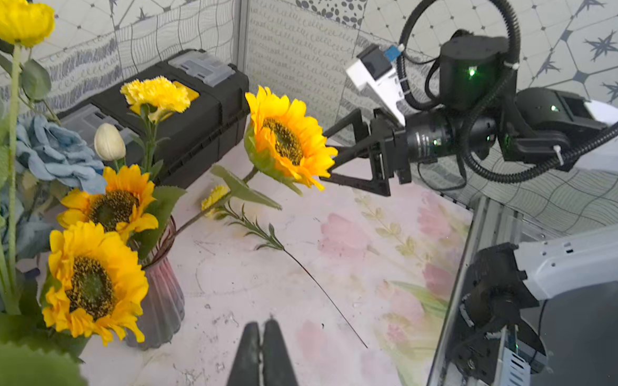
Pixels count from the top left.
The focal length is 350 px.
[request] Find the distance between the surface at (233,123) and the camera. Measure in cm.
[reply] 75.4
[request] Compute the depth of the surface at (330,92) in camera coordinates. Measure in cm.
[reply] 95.3
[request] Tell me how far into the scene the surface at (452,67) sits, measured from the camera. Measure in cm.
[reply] 38.1
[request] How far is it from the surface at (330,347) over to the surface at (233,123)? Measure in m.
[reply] 0.444
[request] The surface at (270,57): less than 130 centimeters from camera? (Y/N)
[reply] Y
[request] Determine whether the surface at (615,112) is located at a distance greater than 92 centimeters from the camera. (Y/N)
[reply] N
